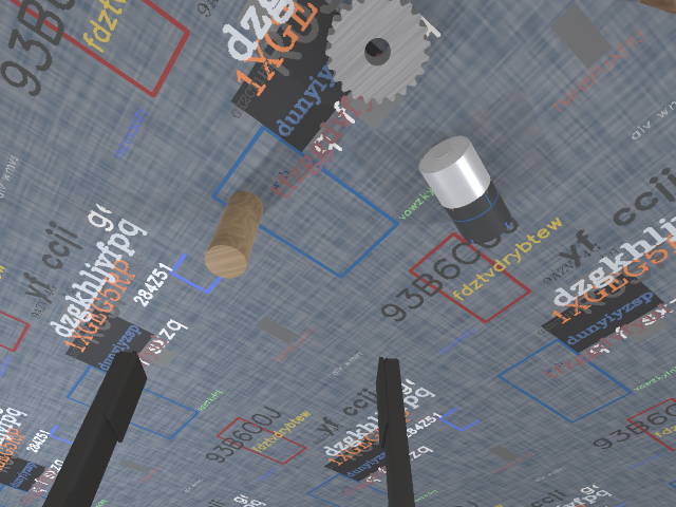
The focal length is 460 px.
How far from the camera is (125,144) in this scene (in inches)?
11.43

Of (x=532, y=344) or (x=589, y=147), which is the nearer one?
(x=589, y=147)

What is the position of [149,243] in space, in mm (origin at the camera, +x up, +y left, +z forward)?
(7, 138, 337)

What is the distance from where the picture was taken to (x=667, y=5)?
0.696 ft

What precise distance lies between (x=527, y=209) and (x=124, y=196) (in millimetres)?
274

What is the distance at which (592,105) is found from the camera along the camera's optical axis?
268 mm

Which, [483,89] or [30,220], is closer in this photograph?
[483,89]

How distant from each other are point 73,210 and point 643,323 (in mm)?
444

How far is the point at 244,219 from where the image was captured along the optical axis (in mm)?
284

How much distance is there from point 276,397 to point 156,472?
0.698 ft

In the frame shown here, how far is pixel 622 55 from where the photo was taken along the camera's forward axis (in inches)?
9.89

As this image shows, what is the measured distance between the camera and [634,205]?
307 mm

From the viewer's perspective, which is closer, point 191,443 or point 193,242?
point 193,242

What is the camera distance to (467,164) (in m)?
0.260

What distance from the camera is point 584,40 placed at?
247 millimetres

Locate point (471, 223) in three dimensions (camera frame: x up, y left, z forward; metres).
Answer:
(0.018, -0.082, 0.281)

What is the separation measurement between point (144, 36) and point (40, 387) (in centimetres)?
36.2
